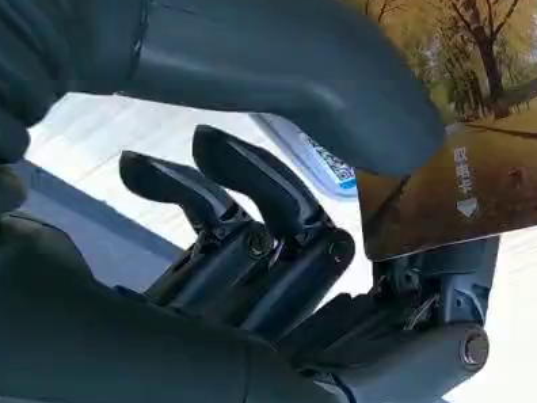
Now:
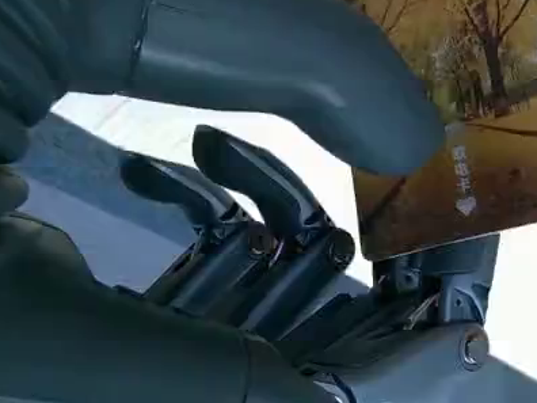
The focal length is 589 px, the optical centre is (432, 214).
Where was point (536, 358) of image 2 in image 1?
out of view
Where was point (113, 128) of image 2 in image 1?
[96, 182]
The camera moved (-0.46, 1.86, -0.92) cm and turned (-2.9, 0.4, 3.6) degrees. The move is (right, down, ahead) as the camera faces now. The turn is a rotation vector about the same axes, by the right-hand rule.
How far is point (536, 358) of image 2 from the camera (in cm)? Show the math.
Same point in image 1: out of view, so can't triangulate
Depth by eye ≈ 43.9 cm
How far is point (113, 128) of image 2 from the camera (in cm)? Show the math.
Same point in image 1: (96, 182)
Lens distortion: small
Corrected for the turn = (96, 182) rotated by (2.9, -0.4, -3.6) degrees = (87, 173)
Parallax in y = 173 - 128 = 45 px
Pixels from centre = 173 - 214 = -41 px
Depth = (focal length × move down - pixels from centre × move ahead) / parallax = (589 × 1.86 - (-41) × (-0.92)) / 45 = (1095.54 - 37.72) / 45 = 1057.82 / 45 = 23.5 cm
